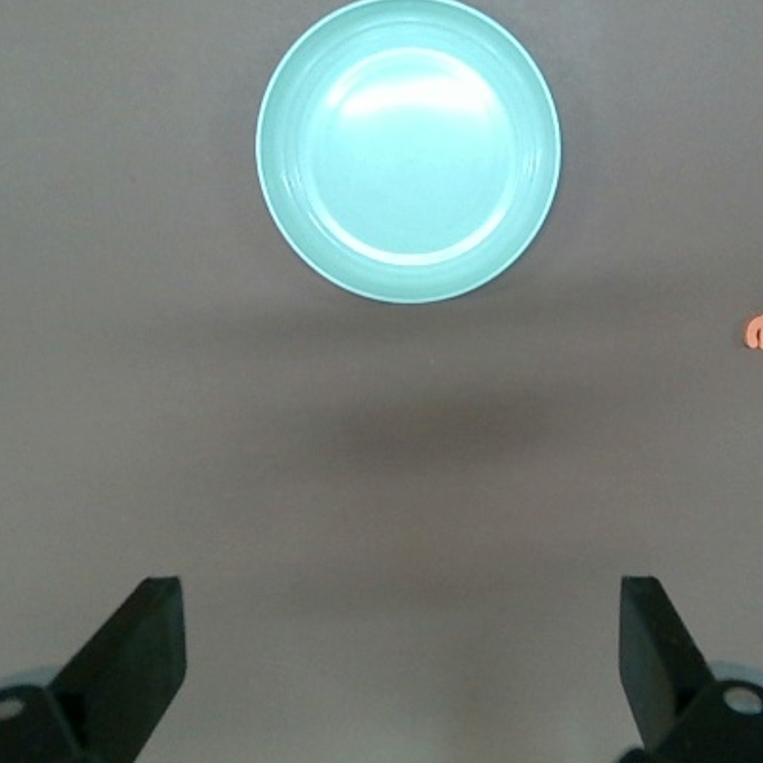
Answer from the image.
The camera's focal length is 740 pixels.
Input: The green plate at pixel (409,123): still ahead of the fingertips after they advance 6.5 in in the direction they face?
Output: yes
